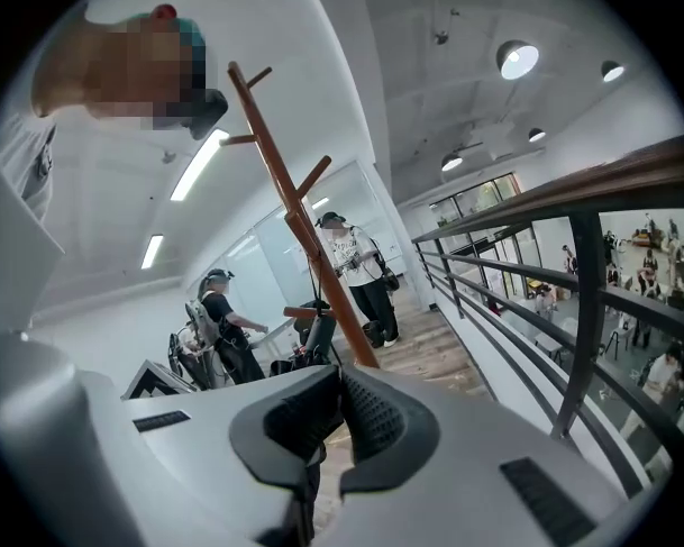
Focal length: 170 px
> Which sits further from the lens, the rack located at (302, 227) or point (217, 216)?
point (217, 216)
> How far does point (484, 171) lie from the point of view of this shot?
about 3.76 metres
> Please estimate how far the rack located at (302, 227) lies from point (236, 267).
about 3.41 metres
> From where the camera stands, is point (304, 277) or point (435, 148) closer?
point (304, 277)
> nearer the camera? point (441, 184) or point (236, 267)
point (236, 267)
